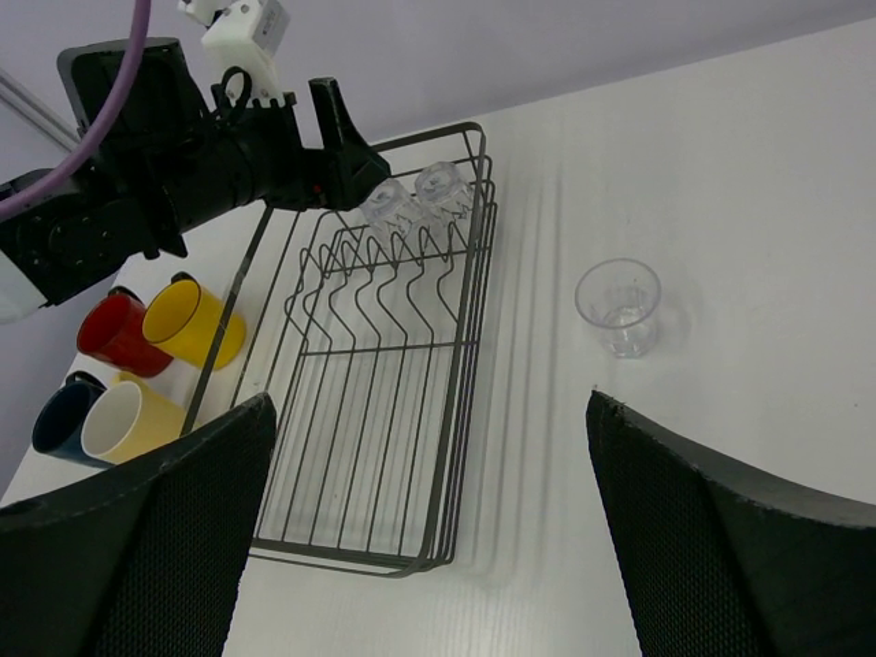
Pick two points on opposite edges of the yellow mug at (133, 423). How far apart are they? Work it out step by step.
Actual size ≈ 8.0 cm
Opposite edges: (108, 461), (155, 391)
Size in pixels = √((155 − 108)² + (461 − 391)²) = 84 px
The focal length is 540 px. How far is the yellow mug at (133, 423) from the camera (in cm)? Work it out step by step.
Distance from the camera = focal length × actual size ÷ size in pixels = 540 × 8.0 ÷ 84 = 51.4 cm
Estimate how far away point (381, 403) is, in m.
0.53
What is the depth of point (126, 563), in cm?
7.7
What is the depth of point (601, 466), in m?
0.13
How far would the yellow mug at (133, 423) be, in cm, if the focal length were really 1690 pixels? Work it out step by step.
Distance from the camera = focal length × actual size ÷ size in pixels = 1690 × 8.0 ÷ 84 = 161.0 cm
